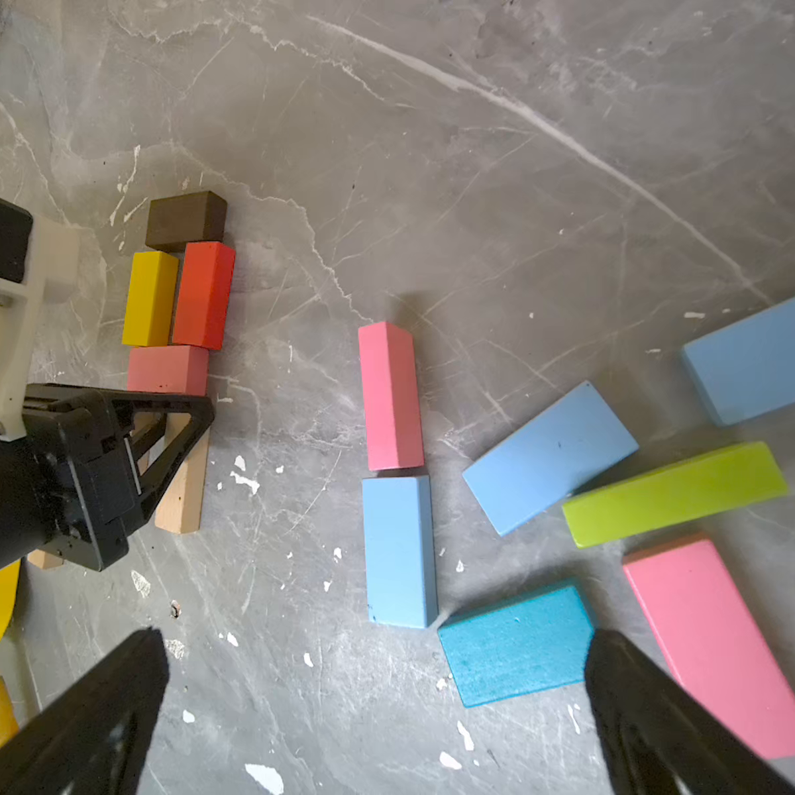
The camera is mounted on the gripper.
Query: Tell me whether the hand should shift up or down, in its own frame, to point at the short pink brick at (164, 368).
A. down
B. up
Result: A
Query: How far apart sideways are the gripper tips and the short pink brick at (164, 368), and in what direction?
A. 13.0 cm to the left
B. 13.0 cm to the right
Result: A
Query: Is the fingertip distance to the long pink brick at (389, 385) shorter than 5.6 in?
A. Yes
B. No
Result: A
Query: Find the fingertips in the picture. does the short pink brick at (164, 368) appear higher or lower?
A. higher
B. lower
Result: A
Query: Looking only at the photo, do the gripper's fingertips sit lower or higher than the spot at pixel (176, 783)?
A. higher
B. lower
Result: A
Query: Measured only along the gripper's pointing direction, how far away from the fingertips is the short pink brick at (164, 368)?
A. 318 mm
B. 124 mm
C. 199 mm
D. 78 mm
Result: C
